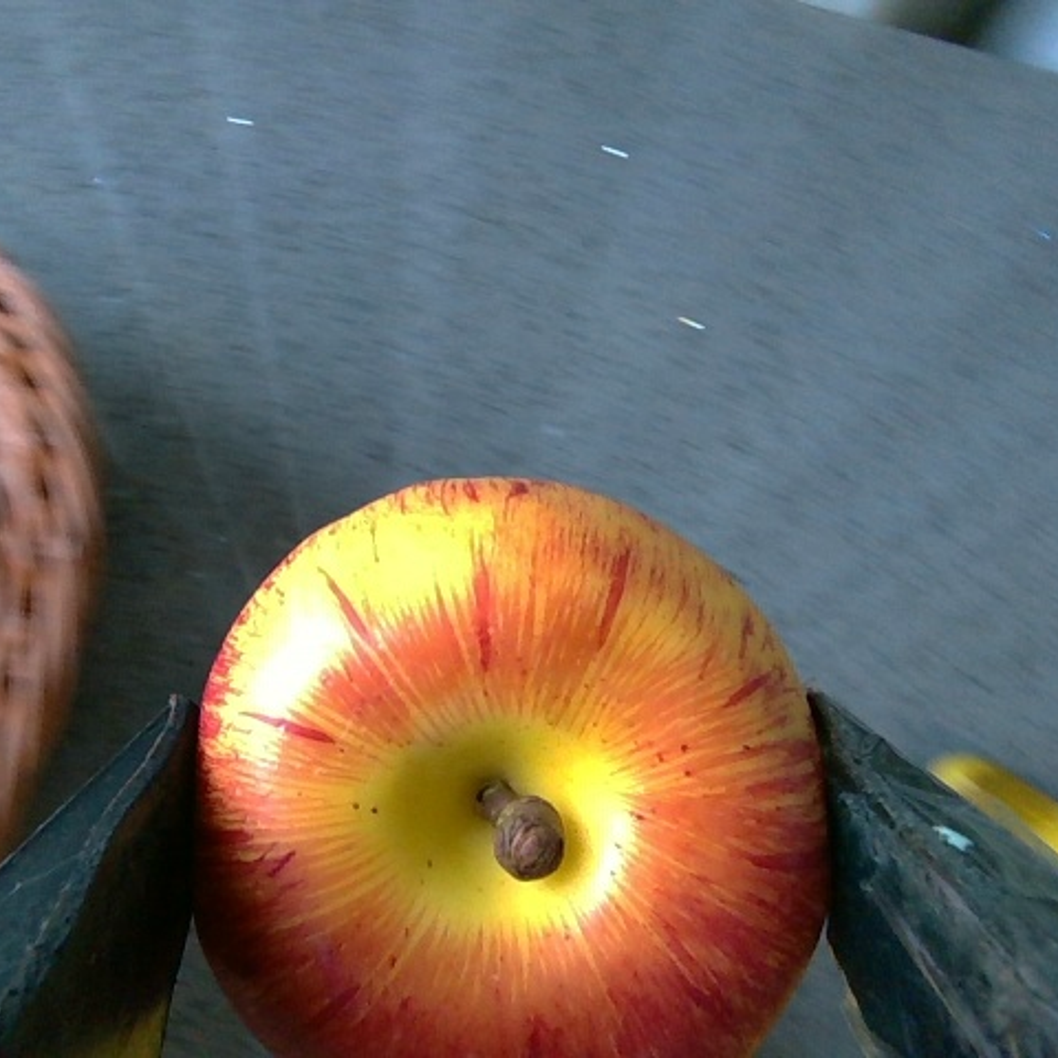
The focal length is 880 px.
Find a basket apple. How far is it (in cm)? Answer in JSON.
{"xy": [514, 799], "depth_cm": 8.4}
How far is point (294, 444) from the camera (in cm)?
27.9
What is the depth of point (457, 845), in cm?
8.4
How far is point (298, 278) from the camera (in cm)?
30.2
